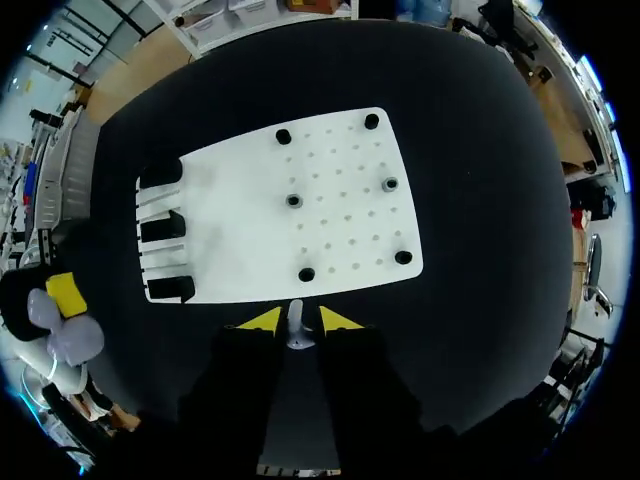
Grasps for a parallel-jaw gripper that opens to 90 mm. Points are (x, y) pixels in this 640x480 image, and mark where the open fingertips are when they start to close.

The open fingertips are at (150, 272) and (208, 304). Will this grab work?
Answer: Yes

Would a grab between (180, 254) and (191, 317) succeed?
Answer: Yes

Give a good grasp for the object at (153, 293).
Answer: [[172, 265], [179, 306]]

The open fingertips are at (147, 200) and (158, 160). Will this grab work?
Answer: Yes

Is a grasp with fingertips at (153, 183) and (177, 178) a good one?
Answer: No

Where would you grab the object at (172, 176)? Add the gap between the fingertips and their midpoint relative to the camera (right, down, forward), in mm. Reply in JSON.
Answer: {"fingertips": [[164, 197], [166, 158]], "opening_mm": 46, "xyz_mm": [-154, -60, 185]}

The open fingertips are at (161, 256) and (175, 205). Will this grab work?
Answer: Yes

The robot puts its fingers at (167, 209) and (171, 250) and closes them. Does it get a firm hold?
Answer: Yes

